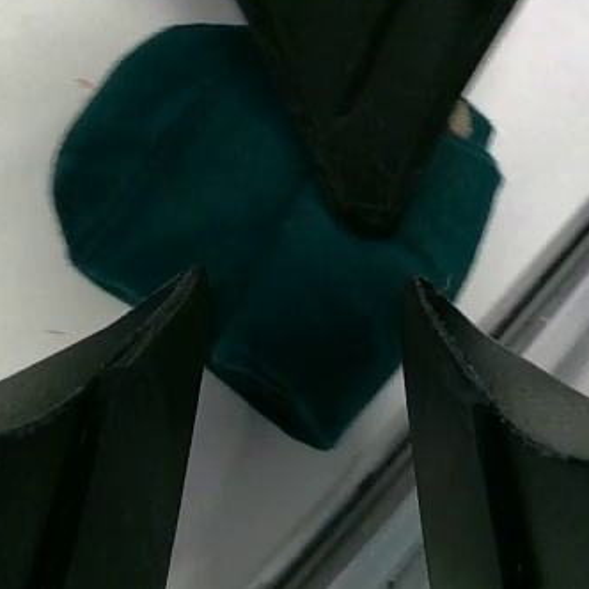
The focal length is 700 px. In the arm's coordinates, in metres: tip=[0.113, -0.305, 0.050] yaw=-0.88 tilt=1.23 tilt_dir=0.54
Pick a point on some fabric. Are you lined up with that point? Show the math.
Fabric: pixel (181, 171)
Where the gripper would land if lowered straight down: (275, 303)
Offset right in the image ≈ -0.023 m
Offset up in the image ≈ 0.033 m
Image right, in the arm's axes = (cos(yaw), sin(yaw)) = (cos(-0.88), sin(-0.88)) = (0.637, -0.771)
Image up, in the arm's axes = (-sin(yaw), cos(yaw)) = (0.771, 0.637)
Move = offset right * image right + offset up * image up = -0.023 * (0.637, -0.771) + 0.033 * (0.771, 0.637) = (0.011, 0.039) m
New position = tip + move = (0.113, -0.305) + (0.011, 0.039) = (0.124, -0.266) m
Distance to move = sqrt(0.011^2 + 0.039^2) = 0.041 m
Lined up (within 0.02 m)? 0.041 >= 0.02, so no
